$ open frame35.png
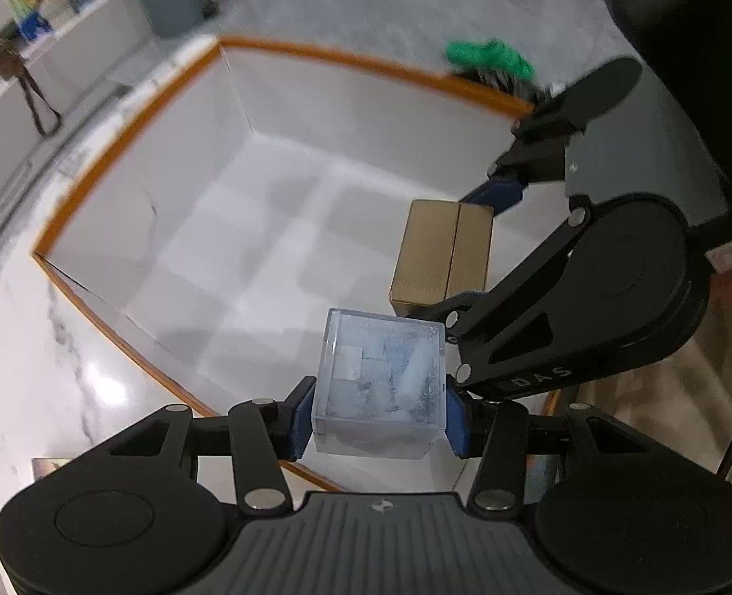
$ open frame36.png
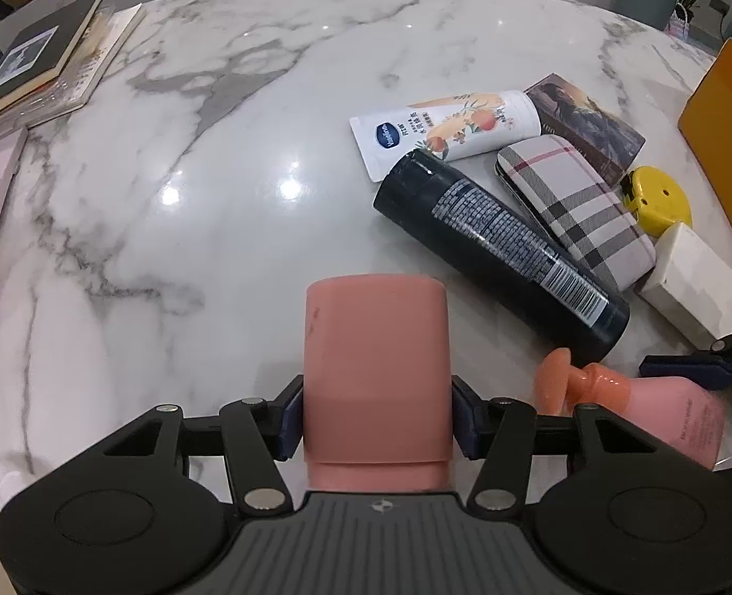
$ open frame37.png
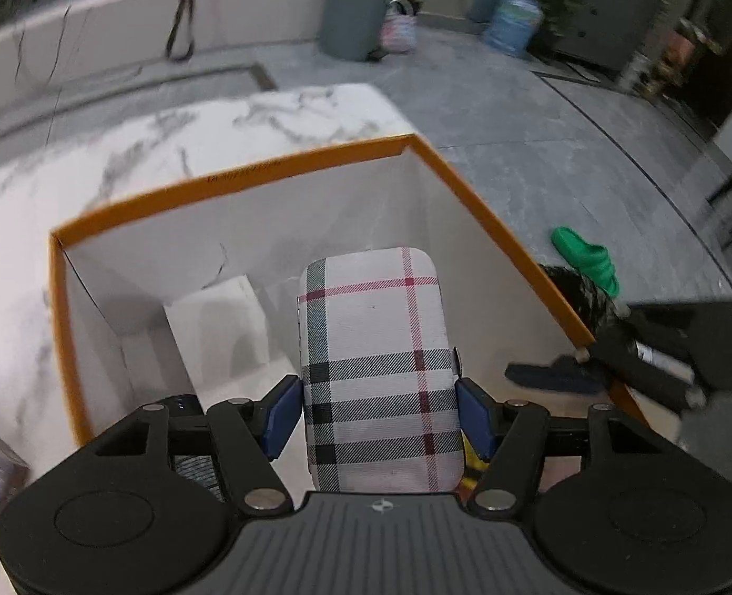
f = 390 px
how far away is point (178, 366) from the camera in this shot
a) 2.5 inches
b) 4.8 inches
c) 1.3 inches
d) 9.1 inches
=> d
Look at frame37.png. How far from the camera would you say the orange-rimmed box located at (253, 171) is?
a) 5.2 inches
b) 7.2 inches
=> b
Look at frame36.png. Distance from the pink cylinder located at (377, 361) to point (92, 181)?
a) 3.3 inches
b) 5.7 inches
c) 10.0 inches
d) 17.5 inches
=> c
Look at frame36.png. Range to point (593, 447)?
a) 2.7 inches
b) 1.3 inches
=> a
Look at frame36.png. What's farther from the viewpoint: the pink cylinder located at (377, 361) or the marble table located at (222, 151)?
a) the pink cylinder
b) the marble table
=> b
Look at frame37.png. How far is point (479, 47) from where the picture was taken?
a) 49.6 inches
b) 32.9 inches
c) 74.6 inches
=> c
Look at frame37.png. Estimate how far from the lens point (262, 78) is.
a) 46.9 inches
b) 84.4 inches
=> a
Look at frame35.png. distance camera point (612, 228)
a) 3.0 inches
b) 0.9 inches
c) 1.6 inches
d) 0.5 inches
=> a
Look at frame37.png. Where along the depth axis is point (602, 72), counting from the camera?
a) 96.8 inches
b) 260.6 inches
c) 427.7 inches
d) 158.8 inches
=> a
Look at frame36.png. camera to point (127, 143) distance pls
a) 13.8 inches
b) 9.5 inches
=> b
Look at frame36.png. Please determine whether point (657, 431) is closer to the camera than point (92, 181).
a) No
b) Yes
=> b
